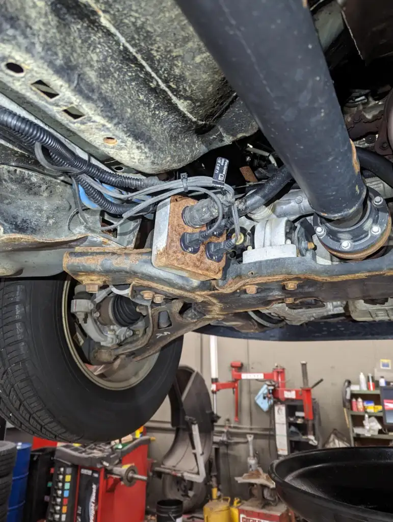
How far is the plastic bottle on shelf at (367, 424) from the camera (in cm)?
355.5
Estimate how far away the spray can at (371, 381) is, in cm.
378.7
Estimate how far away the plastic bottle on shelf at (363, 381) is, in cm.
379.3
